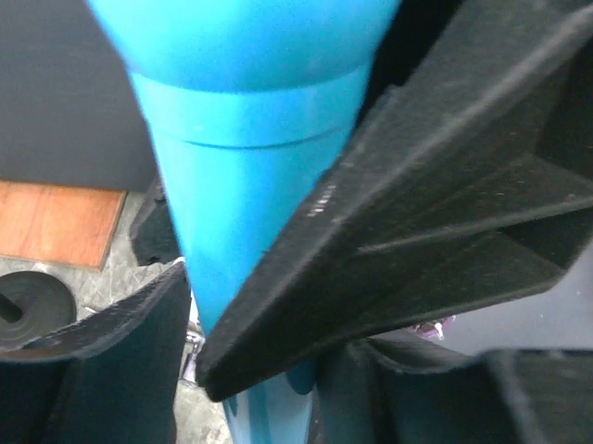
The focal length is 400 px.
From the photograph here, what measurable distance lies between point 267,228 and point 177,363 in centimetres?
7.8

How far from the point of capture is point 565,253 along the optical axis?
0.086 m

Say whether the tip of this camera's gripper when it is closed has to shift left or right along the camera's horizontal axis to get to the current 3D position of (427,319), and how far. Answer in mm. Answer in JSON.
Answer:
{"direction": "right", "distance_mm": 44}

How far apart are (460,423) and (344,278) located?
0.028m

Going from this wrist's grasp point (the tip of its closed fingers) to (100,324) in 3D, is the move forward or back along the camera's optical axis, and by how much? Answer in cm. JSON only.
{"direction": "back", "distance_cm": 6.3}

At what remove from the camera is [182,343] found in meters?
0.131

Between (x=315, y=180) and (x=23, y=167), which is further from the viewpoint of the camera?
(x=23, y=167)

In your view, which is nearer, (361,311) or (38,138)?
(361,311)

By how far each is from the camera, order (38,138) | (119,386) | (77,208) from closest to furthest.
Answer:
(119,386)
(38,138)
(77,208)

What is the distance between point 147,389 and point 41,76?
41.2 centimetres

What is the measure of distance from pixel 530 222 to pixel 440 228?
31mm

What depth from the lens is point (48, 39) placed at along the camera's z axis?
364 millimetres

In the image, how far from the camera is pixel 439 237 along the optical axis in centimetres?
6.9

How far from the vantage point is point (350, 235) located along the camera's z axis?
0.190 ft

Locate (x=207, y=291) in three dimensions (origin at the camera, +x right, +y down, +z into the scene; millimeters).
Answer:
(-18, 14, 79)

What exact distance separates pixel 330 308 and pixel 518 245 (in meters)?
0.048

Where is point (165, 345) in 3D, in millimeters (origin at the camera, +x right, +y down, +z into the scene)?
(-36, 34, 108)

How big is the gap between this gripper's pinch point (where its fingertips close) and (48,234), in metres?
0.403

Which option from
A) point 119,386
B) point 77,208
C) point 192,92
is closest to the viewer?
point 192,92

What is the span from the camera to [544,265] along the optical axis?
8.8cm

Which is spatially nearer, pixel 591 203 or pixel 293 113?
pixel 293 113

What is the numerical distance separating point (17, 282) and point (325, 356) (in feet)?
1.422

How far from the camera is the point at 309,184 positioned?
63 mm

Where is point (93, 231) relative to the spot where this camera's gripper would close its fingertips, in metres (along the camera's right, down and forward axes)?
(-0.226, -0.007, 0.311)

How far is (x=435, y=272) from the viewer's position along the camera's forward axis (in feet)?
0.280

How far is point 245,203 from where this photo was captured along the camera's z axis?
0.205 ft

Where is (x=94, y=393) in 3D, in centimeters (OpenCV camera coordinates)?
(-3.4, 2.8, 6.3)
